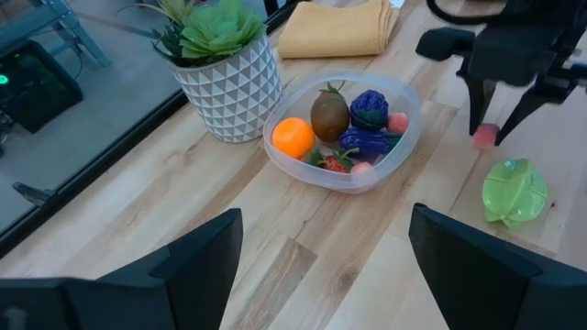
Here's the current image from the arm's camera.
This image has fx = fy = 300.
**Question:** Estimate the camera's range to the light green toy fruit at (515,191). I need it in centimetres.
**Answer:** Approximately 26.1 cm.

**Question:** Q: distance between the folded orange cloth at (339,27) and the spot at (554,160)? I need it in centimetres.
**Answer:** Approximately 36.7 cm.

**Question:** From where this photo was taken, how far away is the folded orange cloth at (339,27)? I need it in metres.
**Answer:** Approximately 0.510 m.

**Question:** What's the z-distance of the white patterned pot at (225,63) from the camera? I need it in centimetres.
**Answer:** Approximately 33.8 cm.

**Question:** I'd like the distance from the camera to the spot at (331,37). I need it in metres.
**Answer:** Approximately 0.502 m.

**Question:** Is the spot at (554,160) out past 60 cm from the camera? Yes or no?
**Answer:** No.

